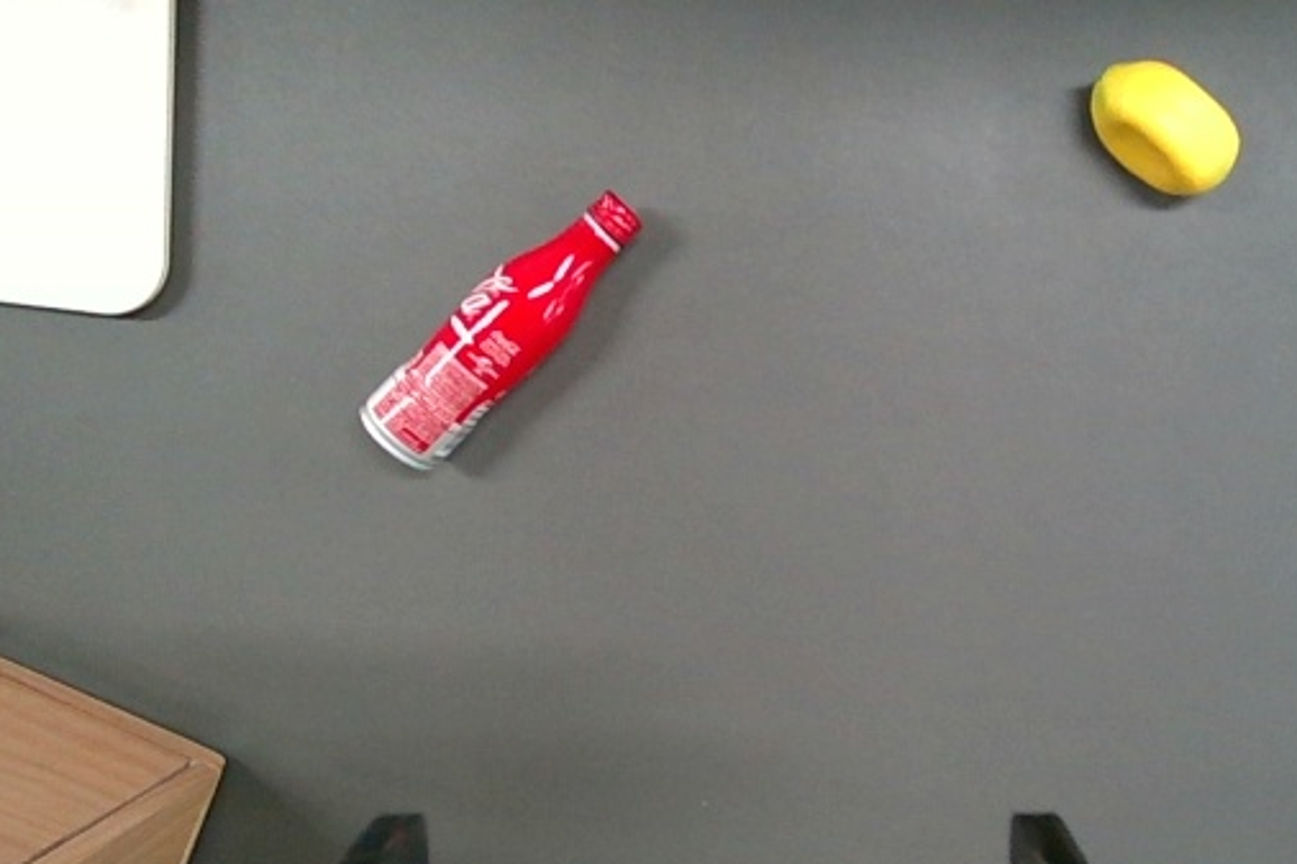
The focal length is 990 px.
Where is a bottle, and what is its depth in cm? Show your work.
Location: (511, 324)
Edge pixels: (384, 448), (627, 205)
Span in the image = sqrt((627 - 384)**2 + (448 - 205)**2) = 344 px
Real span ~ 18.9 cm
Distance from the camera = focal length * real span / span in the image = 990 * 18.9 / 344 = 54.4 cm
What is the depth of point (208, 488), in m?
0.591
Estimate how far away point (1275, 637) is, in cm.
59.5
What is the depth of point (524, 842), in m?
0.614
